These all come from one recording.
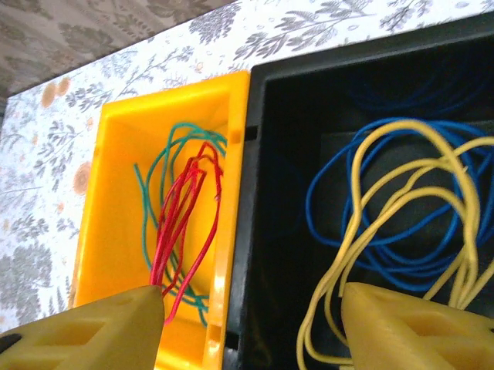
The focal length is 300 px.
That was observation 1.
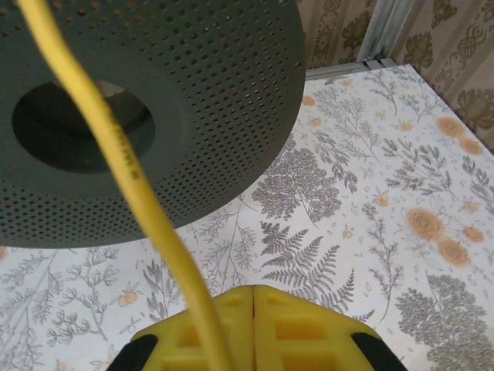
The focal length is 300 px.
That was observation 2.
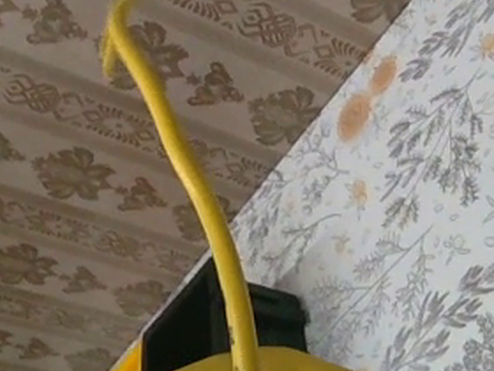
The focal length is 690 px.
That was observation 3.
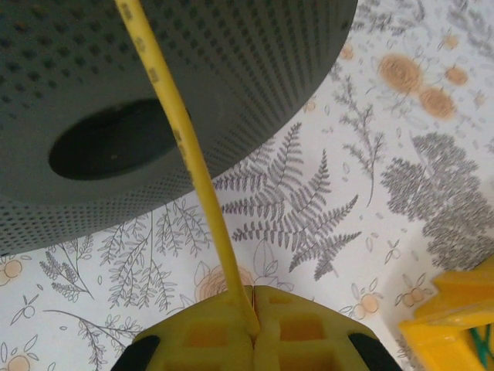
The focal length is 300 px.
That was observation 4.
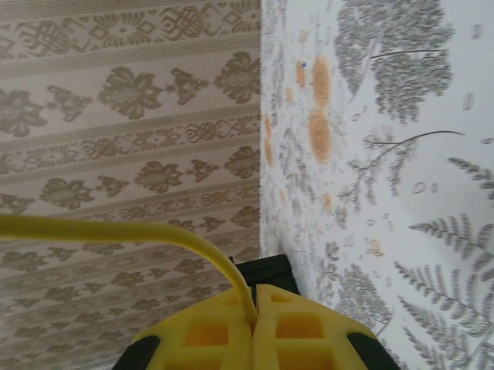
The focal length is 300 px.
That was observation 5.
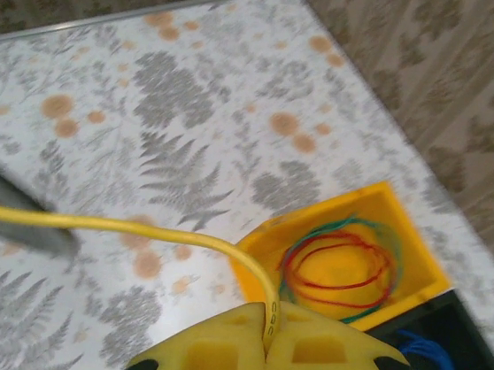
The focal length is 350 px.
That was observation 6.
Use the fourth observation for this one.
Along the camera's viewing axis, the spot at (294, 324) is 7.2cm out.
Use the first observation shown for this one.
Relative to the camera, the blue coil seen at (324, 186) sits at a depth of 18.9cm.
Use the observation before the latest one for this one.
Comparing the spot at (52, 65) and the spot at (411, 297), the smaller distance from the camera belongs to the spot at (411, 297).
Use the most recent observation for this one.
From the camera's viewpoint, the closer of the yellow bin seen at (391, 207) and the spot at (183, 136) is the yellow bin seen at (391, 207).
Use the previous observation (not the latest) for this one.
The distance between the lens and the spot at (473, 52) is 9.7cm.
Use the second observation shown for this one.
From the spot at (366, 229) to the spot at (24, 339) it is 36.2cm.
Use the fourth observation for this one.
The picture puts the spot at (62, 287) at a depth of 19.1cm.
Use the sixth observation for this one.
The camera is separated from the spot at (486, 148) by 37.4cm.
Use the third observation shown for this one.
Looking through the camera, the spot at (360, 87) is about 53.7cm away.
